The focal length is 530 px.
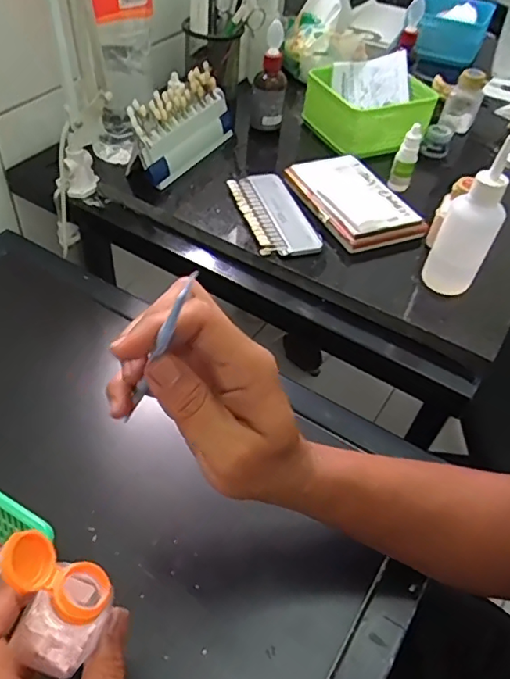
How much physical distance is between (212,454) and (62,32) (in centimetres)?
48.2

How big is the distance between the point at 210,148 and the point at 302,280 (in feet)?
0.856

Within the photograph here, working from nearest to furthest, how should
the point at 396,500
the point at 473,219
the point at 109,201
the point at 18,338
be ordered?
the point at 396,500, the point at 473,219, the point at 18,338, the point at 109,201

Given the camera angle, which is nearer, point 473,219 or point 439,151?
point 473,219

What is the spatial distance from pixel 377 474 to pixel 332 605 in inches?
11.30

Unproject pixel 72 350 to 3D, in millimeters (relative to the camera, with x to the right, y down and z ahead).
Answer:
(-203, 12, 578)

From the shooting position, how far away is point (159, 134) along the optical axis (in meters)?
0.621

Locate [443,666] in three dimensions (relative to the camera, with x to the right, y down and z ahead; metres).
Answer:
(0.178, 0.311, 0.502)

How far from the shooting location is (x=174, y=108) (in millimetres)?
637

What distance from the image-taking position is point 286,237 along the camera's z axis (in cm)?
58.3

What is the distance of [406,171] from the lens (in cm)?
65.8

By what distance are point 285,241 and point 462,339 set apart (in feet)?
0.670

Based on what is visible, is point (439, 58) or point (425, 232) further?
point (439, 58)

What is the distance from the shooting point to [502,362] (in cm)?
97.3

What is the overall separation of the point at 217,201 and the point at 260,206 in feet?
0.166

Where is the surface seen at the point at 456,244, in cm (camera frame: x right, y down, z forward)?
(18.2, -8.6, 50.8)

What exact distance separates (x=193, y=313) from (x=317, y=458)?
13.2 cm

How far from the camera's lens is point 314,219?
0.617 m

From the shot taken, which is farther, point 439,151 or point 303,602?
point 439,151

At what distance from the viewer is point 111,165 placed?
2.311ft

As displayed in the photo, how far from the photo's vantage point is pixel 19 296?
22.45 inches

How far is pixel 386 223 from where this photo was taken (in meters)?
0.582

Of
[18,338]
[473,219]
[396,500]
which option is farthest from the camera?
[18,338]
